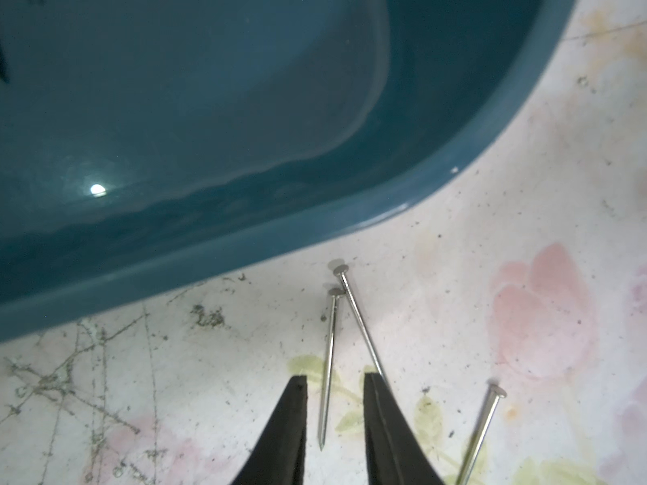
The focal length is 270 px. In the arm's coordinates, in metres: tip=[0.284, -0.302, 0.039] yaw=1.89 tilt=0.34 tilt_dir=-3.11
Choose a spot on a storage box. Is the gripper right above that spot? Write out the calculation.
Storage box: at (247, 239)
Spot straight below the gripper: (331, 350)
Error right in the picture ≈ -0.018 m
Error up in the picture ≈ 0.057 m
Picture right, in the arm's axes = (cos(yaw), sin(yaw)) = (cos(1.89), sin(1.89)) = (-0.314, 0.949)
Picture up, in the arm's axes = (-sin(yaw), cos(yaw)) = (-0.949, -0.314)
Move = error right × picture right + error up × picture up = -0.018 × (-0.314, 0.949) + 0.057 × (-0.949, -0.314) = (-0.048, -0.035) m
New position = tip + move = (0.284, -0.302) + (-0.048, -0.035) = (0.236, -0.337) m
Length of the move = √((-0.048)² + (-0.035)²) = 0.059 m
Lined up (within 0.02 m)? 0.059 ≥ 0.02, so no
